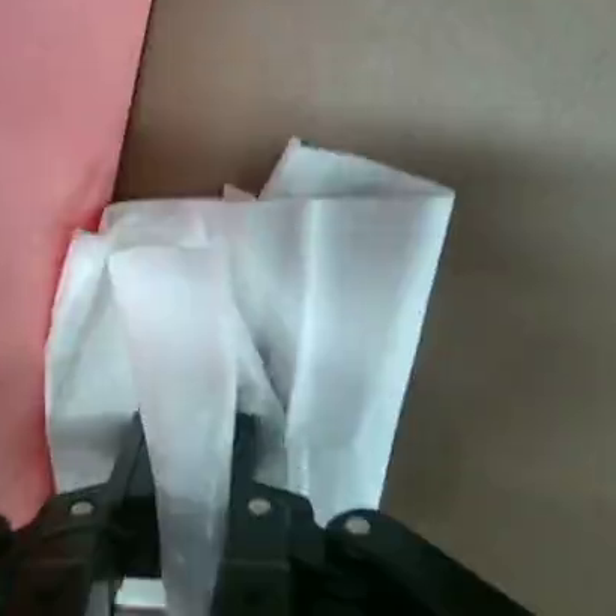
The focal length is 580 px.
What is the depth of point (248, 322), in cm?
15.0
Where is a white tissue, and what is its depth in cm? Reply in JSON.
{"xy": [274, 307], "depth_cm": 15.0}
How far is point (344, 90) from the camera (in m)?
0.145
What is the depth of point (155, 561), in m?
0.115
